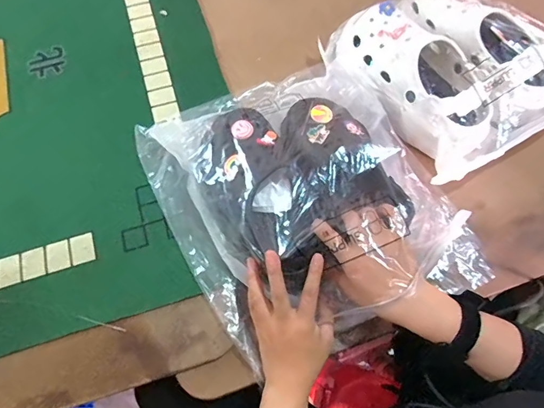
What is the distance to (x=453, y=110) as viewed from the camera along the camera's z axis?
496mm

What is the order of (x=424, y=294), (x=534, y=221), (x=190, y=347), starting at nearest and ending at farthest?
(x=424, y=294) < (x=190, y=347) < (x=534, y=221)

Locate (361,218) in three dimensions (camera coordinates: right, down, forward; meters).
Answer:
(0.095, 0.016, 0.413)

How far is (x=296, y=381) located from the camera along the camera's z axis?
423 mm

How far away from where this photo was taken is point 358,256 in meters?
0.402

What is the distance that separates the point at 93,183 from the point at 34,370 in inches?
9.51

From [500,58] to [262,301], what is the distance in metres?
0.429

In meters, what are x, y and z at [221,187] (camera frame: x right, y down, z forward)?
(-0.060, -0.019, 0.486)

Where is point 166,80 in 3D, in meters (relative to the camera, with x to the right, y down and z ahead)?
(-0.159, -0.184, 0.624)

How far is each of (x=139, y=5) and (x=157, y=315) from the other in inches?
20.01

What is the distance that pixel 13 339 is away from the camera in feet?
1.574

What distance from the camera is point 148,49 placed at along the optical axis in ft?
2.129

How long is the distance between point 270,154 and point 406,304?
230 mm

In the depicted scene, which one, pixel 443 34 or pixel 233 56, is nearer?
pixel 443 34

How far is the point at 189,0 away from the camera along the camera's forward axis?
0.695m

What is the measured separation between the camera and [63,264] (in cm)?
51.1

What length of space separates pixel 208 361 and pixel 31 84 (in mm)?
494

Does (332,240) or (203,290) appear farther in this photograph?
(203,290)

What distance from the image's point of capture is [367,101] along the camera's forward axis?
538 millimetres

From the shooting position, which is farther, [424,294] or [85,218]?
[85,218]

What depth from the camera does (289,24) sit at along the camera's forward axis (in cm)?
68.0

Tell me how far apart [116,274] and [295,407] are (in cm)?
26.9

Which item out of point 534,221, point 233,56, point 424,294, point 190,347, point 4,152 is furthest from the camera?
point 233,56
